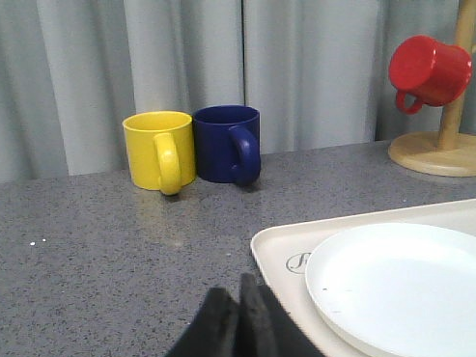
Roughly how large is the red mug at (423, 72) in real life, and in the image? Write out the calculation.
True size ≈ 9.2 cm
Endpoints: (391, 80), (470, 61)
Size in pixels = √((470 − 391)² + (80 − 61)²) = 81 px
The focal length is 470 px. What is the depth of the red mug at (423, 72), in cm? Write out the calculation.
Distance from the camera = focal length × true size ÷ size in pixels = 470 × 9.2 ÷ 81 = 53.4 cm
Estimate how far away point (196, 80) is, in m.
0.663
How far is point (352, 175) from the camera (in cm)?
62.5
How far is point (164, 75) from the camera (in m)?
0.637
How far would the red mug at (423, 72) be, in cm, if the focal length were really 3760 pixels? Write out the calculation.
Distance from the camera = focal length × true size ÷ size in pixels = 3760 × 9.2 ÷ 81 = 427.1 cm
